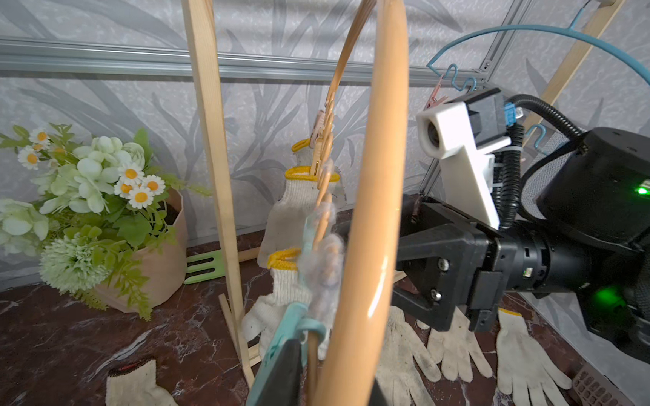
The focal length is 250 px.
Q1. what is distance of pixel 189,355 to the camera
A: 0.445 metres B: 0.657 metres
A1. A

Q2. What's the depth to pixel 234,123?
A: 0.522 metres B: 0.304 metres C: 0.898 metres D: 0.177 metres
A2. A

Q3. Distance of pixel 261,200 from camera < 2 metres?
A: Yes B: No
A3. A

Q4. Given pixel 100,159 and pixel 463,61, return the one closer to the camera.
A: pixel 463,61 B: pixel 100,159
A4. B

Q5. Depth estimate for pixel 425,317, please.
A: 0.170 metres B: 0.358 metres
A5. A

Q6. Find the depth of pixel 493,129.
A: 0.170 metres B: 0.292 metres
A6. A

Q7. Could you tell me how far apart pixel 100,159 and pixel 463,61 really are?
A: 0.413 metres B: 3.225 metres C: 0.819 metres D: 1.625 metres
A7. C

